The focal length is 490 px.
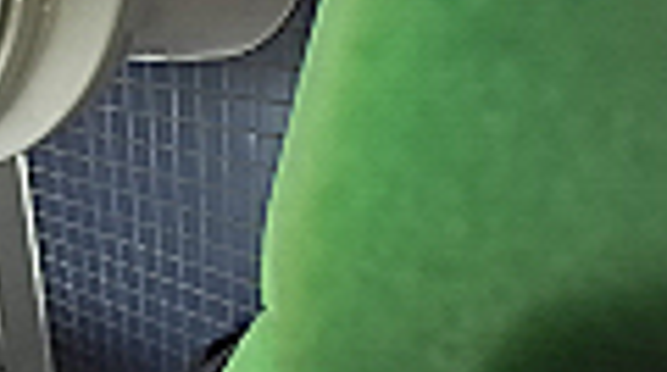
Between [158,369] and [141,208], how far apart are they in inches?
14.02

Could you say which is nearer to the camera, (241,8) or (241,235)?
(241,8)

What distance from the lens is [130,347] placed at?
101.5 cm

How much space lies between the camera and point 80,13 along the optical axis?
0.905 feet

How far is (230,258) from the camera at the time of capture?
829mm

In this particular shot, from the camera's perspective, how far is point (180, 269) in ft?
2.913

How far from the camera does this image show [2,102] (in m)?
0.308

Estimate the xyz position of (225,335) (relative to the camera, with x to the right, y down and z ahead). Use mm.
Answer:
(-188, 259, 838)

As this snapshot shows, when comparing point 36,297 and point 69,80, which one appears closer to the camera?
point 69,80

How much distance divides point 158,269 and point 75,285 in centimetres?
27.5

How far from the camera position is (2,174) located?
96.7 cm

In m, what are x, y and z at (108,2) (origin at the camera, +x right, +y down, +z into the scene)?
(-0.136, -0.111, 0.279)

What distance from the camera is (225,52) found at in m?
0.590

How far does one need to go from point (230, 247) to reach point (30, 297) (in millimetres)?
616

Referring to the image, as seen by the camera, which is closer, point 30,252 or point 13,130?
point 13,130

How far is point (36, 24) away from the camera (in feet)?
0.896

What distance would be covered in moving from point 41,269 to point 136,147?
47.6 cm
